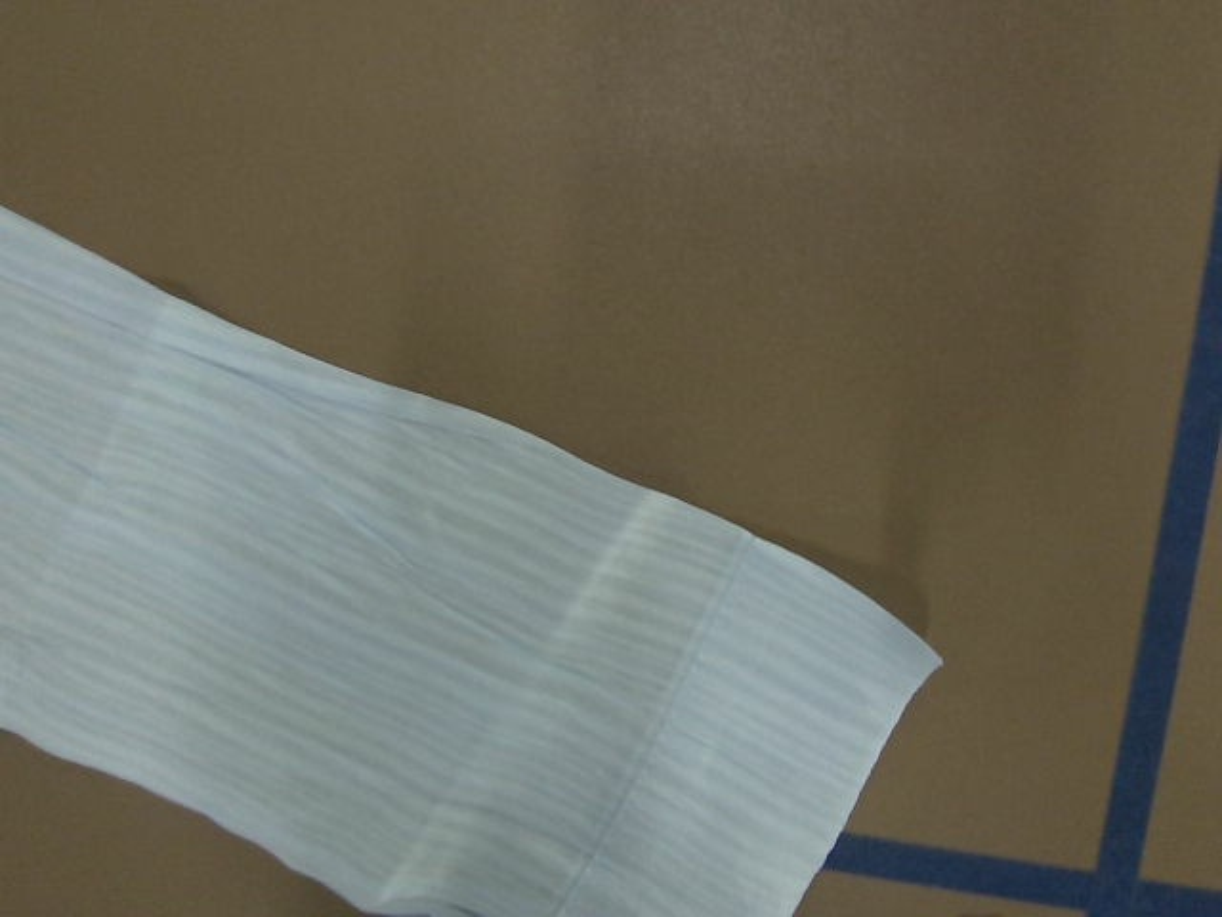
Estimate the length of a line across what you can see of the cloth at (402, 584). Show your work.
Real size ≈ 12.2 cm
Opposite edges: (282, 858), (478, 414)
Size in the image = sqrt((478 - 282)^2 + (858 - 414)^2) = 485 px
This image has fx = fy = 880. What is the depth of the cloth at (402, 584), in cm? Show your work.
Depth = focal length * real size / size in the image = 880 * 12.2 / 485 = 22.1 cm
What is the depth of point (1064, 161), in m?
0.201
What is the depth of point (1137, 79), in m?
0.199
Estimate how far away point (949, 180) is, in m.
0.203
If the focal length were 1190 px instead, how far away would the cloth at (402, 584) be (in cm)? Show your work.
Depth = focal length * real size / size in the image = 1190 * 12.2 / 485 = 29.9 cm
